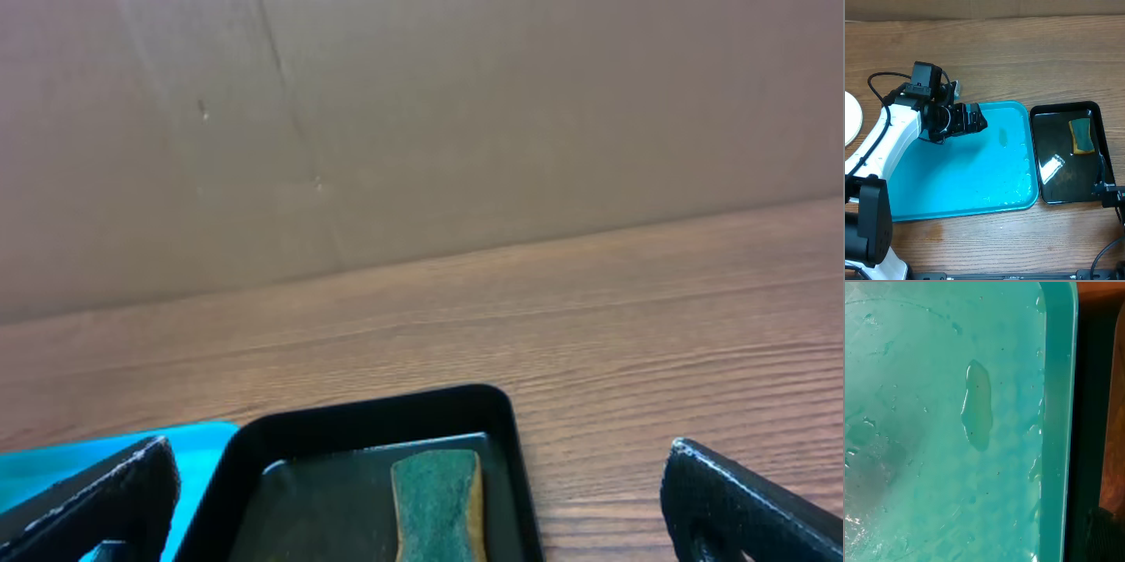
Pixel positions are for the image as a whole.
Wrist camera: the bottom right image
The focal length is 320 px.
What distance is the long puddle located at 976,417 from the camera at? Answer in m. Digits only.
0.208
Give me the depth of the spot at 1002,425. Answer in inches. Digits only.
8.9
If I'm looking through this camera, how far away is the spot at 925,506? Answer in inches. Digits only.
7.8
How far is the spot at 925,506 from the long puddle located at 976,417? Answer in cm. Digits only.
6.6
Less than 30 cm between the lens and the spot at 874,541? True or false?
true
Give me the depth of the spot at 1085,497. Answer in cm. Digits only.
25.9
